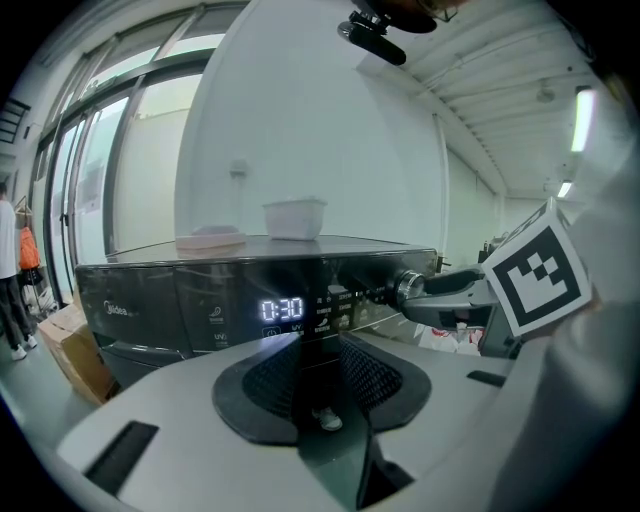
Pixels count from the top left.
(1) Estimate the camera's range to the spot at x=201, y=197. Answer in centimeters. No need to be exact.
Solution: approximately 69 cm
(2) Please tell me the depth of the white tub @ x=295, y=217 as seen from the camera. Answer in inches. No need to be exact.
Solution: approximately 13 in
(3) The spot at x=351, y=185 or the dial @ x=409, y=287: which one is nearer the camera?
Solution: the dial @ x=409, y=287
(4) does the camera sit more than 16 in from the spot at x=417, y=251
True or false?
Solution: false
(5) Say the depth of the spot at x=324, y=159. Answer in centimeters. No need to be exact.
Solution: approximately 89 cm
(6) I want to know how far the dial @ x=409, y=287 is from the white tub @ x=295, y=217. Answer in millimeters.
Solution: approximately 259 mm
